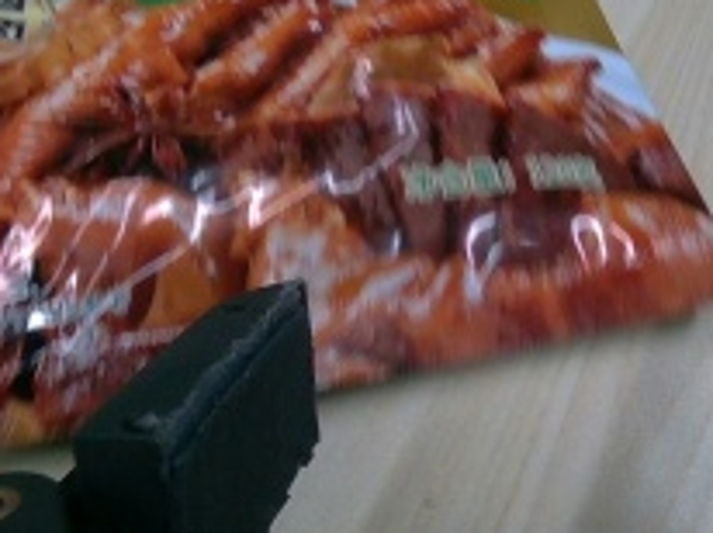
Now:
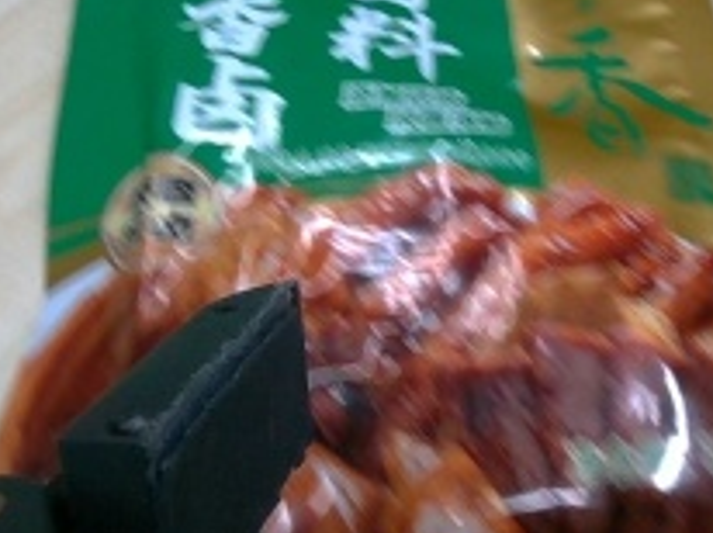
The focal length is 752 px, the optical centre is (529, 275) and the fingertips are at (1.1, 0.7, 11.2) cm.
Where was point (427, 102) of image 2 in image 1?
out of view
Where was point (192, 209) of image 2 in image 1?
[21, 15]
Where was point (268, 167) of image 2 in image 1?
out of view
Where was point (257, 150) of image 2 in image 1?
out of view
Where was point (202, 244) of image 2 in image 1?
[34, 42]
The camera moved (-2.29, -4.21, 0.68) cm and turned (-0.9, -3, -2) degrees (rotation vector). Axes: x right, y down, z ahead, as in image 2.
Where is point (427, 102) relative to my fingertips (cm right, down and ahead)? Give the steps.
Same point in image 1: out of view, so can't triangulate
Depth by eye ≈ 16.5 cm
Right of the camera = (x - centre x) × depth / focal length = (427 - 529) × 16.5 / 752 = -2.2 cm
Down from the camera = (y - centre y) × depth / focal length = (102 - 275) × 16.5 / 752 = -3.8 cm
From the fingertips = (right, down, depth) - fingertips = (-2.2, -3.8, 16.5) - (1.1, 0.7, 11.2) = (-3.3, -4.5, 5.3) cm
Would the fingertips close on that exact spot? no
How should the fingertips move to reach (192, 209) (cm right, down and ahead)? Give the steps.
Same point in image 1: (21, 15)
Lens distortion: small
Corrected for the turn = (21, 15) rotated by (0.9, 3, 2) degrees = (83, -6)
Shift in y = -6 - 209 = -215 px
Pixels from centre = -6 - 275 = -281 px
Depth = (focal length × move down - pixels from centre × move ahead) / shift = (752 × (-4.21) - (-281) × 0.68) / (-215) = (-3165.92 - (-191.08)) / (-215) = -2974.84 / (-215) = 13.8 cm
Right of the camera = (x - centre x) × depth / focal length = (192 - 529) × 13.8 / 752 = -6.2 cm
Down from the camera = (y - centre y) × depth / focal length = (209 - 275) × 13.8 / 752 = -1.2 cm
From the fingertips = (right, down, depth) - fingertips = (-6.2, -1.2, 13.8) - (1.1, 0.7, 11.2) = (-7.3, -1.9, 2.6) cm
Would the fingertips close on that exact spot? no
